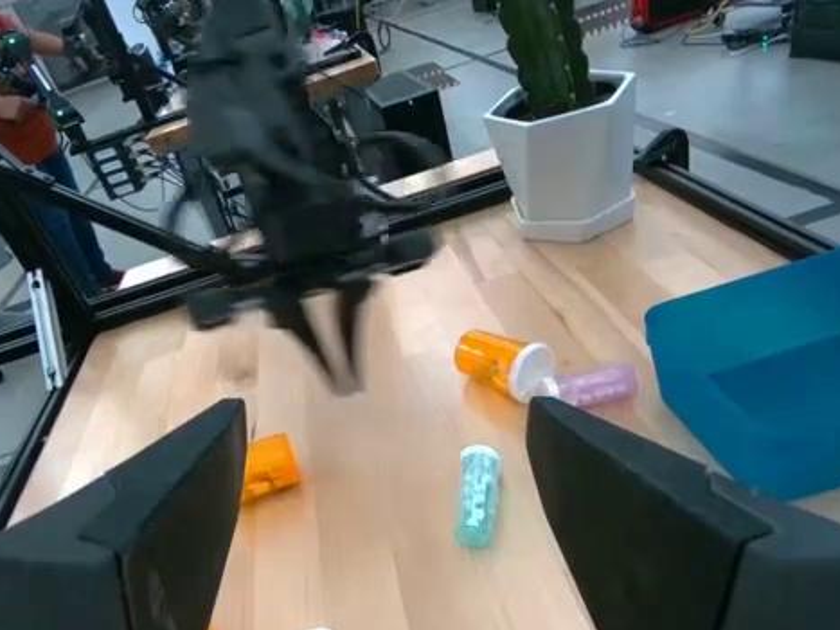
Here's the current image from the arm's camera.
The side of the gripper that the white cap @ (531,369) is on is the right.
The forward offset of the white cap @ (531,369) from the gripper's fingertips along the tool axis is 11.9 in.
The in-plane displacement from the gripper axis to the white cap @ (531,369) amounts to 5.1 in to the right and 5.2 in down.
